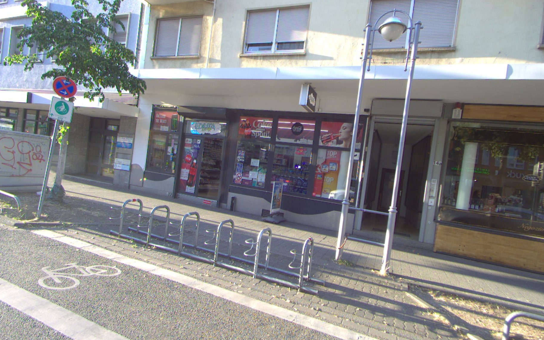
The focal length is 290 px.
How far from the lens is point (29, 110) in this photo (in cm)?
1439

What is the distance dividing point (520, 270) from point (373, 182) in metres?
6.89

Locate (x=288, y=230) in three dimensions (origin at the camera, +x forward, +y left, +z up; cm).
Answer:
(788, -44, -156)

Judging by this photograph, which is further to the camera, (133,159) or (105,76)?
(133,159)

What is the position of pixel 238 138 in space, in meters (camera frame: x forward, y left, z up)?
(9.78, 1.11, 1.00)

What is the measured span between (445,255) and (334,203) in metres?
2.99

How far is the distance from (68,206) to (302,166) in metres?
9.46

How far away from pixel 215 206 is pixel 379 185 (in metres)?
7.53

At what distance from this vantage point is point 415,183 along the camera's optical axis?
1102 centimetres

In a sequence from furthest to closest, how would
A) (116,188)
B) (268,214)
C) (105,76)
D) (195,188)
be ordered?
(116,188) > (195,188) > (268,214) > (105,76)

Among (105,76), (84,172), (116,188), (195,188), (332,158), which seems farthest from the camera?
(84,172)

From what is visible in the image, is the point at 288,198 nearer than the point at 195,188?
Yes

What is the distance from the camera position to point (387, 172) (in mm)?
13431

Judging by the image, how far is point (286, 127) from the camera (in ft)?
30.1

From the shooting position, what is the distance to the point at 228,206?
983 cm

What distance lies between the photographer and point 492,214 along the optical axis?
861 cm

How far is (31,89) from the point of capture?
14.3 meters

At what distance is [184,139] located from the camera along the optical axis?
10.7m

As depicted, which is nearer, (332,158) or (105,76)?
(105,76)

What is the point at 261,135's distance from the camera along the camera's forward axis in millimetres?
9425

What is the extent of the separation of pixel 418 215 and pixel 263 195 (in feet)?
17.9

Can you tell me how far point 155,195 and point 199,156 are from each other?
7.73ft

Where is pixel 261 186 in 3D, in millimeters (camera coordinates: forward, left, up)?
(9405, 344, -506)
